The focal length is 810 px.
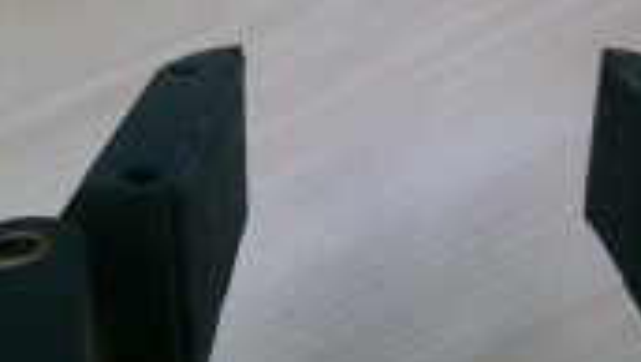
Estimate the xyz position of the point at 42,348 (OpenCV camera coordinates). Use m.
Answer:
(-0.021, 0.012, 0.063)

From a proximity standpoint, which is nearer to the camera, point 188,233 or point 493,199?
point 188,233

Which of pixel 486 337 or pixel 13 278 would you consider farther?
pixel 486 337

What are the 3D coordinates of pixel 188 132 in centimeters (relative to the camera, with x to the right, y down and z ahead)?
(-1.4, -0.5, 8.7)

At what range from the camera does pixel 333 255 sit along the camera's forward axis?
0.531 ft

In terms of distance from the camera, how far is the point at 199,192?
0.273 ft

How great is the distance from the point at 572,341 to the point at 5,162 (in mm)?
123

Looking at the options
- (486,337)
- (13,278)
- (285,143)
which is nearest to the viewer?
(13,278)

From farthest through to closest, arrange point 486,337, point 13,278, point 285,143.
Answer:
point 285,143 > point 486,337 > point 13,278

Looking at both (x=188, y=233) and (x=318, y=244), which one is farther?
(x=318, y=244)

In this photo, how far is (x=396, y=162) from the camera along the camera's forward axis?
17.0 centimetres

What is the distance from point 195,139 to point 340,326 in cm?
7.8

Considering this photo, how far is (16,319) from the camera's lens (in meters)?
0.07

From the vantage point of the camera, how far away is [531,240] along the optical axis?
0.521 ft

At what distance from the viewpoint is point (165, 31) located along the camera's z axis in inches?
7.58

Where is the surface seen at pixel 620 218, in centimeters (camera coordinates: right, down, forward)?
(3.7, 0.5, 9.9)

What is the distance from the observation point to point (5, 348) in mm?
63

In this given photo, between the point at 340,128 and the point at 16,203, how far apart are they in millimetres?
70

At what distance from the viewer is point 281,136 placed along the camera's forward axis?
176 millimetres

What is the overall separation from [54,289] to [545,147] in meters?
0.12

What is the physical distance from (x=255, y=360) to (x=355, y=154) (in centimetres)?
4.7

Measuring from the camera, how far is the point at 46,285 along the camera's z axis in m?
0.07

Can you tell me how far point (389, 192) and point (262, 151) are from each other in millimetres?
29
